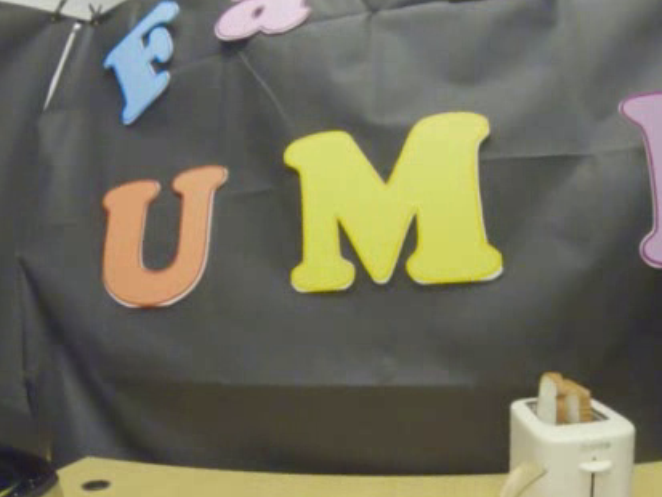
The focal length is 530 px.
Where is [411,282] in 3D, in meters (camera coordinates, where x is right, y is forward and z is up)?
(0.126, 0.826, -0.059)

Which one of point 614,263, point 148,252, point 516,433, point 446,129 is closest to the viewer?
point 516,433

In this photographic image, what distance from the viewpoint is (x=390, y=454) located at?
808 mm

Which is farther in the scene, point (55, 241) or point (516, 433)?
point (55, 241)

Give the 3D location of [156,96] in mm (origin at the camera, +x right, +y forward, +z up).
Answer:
(-394, 1127, 412)

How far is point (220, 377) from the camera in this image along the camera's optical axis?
0.93 meters

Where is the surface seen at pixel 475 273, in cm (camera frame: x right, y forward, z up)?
(21.7, 78.1, -3.7)

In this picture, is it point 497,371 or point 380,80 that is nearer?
point 497,371

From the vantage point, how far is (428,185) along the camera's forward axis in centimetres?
83.2

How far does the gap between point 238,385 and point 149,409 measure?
23.8cm

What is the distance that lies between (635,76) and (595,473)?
688mm

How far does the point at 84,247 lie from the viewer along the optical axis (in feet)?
3.65

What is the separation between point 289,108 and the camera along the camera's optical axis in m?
0.98

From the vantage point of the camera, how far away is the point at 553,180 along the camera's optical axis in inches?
29.70

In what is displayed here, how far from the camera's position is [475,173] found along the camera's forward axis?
0.80m

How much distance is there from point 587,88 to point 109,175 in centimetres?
97.7

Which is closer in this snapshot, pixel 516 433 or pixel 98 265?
pixel 516 433

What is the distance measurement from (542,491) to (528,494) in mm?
44

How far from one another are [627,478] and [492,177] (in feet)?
1.73

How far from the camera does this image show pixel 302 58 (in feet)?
3.24

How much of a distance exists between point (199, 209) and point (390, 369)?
510mm

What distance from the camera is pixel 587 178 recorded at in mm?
731

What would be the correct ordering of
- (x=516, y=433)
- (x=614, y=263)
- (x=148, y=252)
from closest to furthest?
(x=516, y=433), (x=614, y=263), (x=148, y=252)
